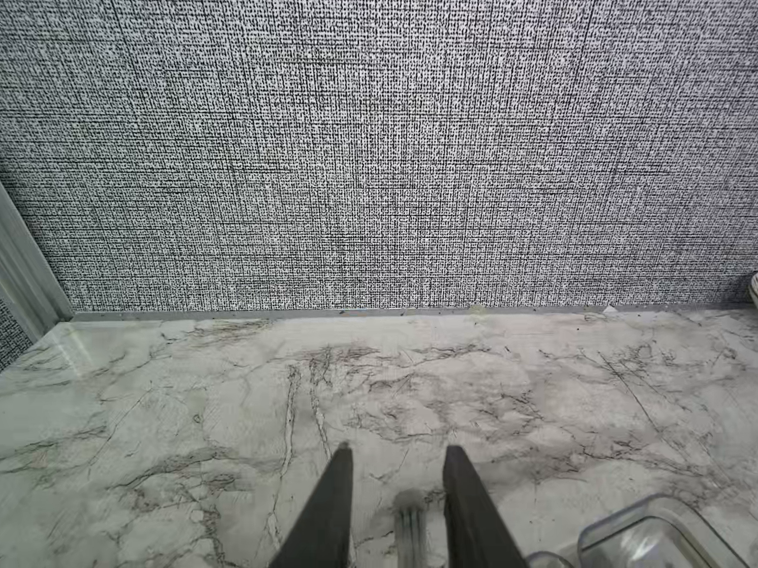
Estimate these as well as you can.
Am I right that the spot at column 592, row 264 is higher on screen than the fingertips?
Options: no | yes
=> yes
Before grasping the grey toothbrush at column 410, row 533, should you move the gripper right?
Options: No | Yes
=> Yes
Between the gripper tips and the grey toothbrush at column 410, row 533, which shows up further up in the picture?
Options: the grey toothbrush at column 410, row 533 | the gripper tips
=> the gripper tips
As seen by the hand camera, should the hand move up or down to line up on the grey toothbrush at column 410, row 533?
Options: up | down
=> down
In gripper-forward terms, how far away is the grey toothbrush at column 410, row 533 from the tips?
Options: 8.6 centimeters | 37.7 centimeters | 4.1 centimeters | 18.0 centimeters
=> 8.6 centimeters
